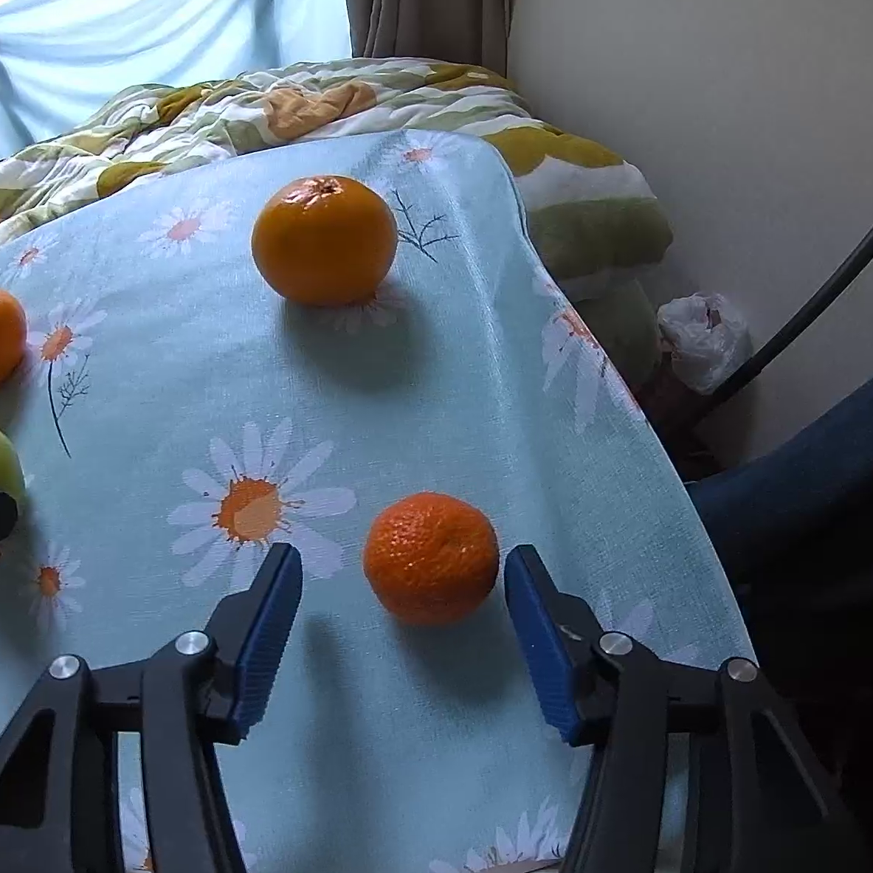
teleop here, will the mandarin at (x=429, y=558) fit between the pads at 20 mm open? no
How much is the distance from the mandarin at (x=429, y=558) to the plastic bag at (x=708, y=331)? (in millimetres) approximately 617 mm
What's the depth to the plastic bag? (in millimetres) approximately 515 mm
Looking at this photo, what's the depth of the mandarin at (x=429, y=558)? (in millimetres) approximately 106 mm
